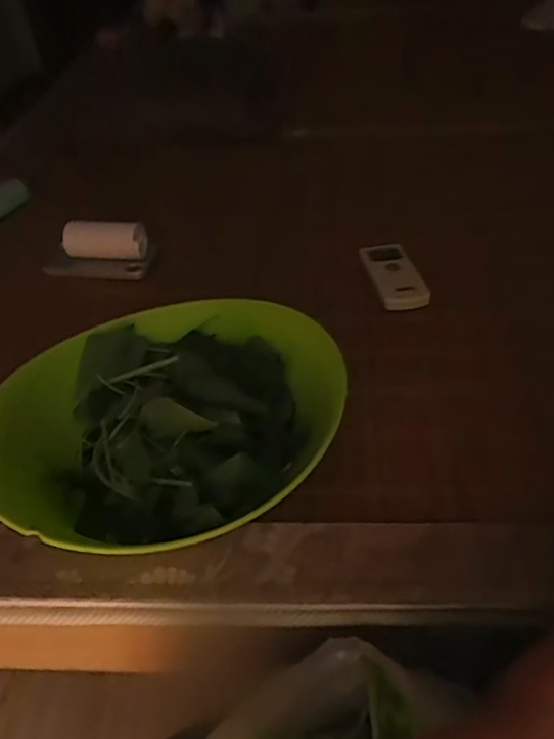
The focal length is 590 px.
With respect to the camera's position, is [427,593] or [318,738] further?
[427,593]

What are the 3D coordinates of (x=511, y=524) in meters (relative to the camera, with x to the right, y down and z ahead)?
(0.187, 0.124, 0.472)

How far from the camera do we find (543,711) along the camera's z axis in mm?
230

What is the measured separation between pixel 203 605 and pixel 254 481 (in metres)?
0.103

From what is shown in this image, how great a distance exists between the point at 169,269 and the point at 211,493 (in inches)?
18.01

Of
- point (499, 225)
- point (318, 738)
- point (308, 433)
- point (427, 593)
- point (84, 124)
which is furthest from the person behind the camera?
point (84, 124)

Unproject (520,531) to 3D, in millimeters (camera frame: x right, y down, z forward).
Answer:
(192, 128, 465)

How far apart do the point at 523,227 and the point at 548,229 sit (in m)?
0.060

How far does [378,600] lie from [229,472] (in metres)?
0.144

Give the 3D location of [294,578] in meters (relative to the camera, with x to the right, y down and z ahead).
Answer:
(0.014, 0.158, 0.447)

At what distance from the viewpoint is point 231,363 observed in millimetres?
533

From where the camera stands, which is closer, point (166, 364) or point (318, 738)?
point (318, 738)

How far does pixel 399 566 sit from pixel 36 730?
2.361 ft

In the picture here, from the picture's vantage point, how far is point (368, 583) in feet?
1.442

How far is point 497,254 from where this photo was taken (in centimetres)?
99.7

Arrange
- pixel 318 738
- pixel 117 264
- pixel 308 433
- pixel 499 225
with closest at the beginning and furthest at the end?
pixel 318 738 → pixel 308 433 → pixel 117 264 → pixel 499 225

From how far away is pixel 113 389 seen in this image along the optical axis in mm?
532

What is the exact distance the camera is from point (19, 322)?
89.4 cm

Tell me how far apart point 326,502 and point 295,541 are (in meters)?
0.047

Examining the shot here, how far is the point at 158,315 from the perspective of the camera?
1.897ft

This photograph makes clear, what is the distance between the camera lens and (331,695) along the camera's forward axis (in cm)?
41.3

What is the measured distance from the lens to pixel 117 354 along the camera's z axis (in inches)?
21.40

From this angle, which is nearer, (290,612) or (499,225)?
(290,612)
